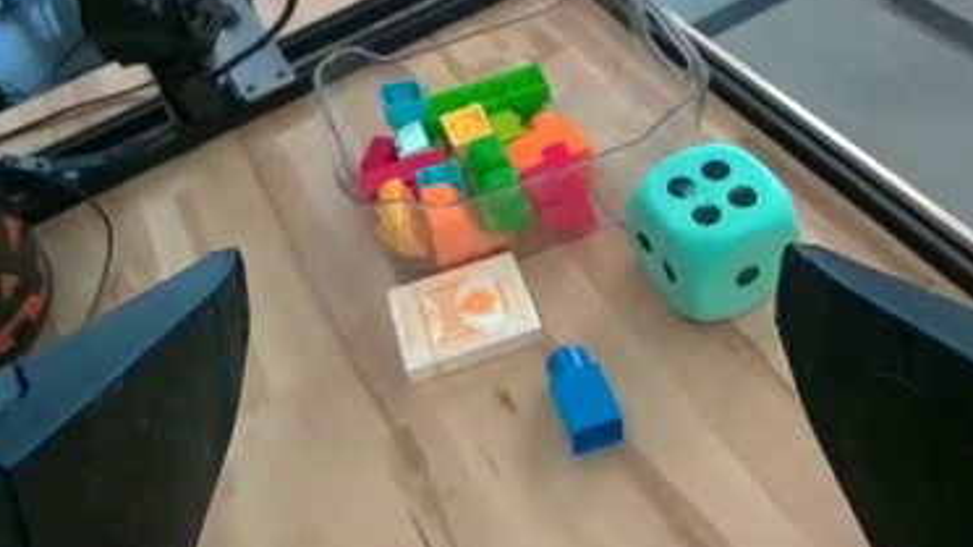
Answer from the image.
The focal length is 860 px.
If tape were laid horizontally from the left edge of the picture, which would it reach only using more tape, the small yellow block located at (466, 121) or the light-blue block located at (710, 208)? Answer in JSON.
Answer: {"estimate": "the light-blue block"}
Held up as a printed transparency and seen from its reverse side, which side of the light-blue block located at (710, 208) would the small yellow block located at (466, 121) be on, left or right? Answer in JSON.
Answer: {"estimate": "right"}
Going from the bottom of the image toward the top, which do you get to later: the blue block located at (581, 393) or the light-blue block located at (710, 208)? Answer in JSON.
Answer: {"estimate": "the light-blue block"}
